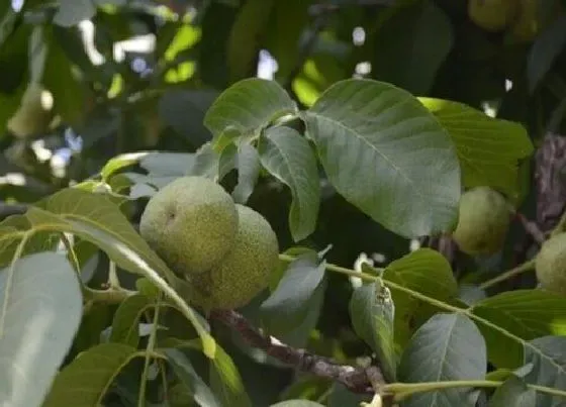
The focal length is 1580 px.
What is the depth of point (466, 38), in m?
1.196
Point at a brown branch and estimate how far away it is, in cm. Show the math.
Pixel: (303, 357)
Edge pixels: (210, 314), (384, 383)
Apparent size = sqrt((384 - 210)^2 + (383 - 314)^2) = 187 px
True size: about 8.9 cm
Distance = focal length * true size / apparent size = 1580 * 8.9 / 187 = 75.2 cm
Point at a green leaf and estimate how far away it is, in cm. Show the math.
Pixel: (113, 242)
Edge pixels: (55, 194), (214, 341)
Apparent size = sqrt((214 - 55)^2 + (341 - 194)^2) = 217 px
True size: about 9.1 cm
Distance = focal length * true size / apparent size = 1580 * 9.1 / 217 = 66.3 cm
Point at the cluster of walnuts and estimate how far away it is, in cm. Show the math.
Pixel: (210, 241)
Edge pixels: (157, 192), (262, 289)
Apparent size = sqrt((262 - 157)^2 + (289 - 192)^2) = 143 px
True size: about 6.5 cm
Distance = focal length * true size / apparent size = 1580 * 6.5 / 143 = 71.8 cm
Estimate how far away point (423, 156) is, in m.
0.758
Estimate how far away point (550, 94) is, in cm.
117.8
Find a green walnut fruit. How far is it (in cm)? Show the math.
Pixel: (240, 266)
Edge pixels: (210, 309), (268, 222)
Apparent size = sqrt((268 - 210)^2 + (309 - 222)^2) = 105 px
True size: about 4.8 cm
Distance = focal length * true size / apparent size = 1580 * 4.8 / 105 = 72.2 cm
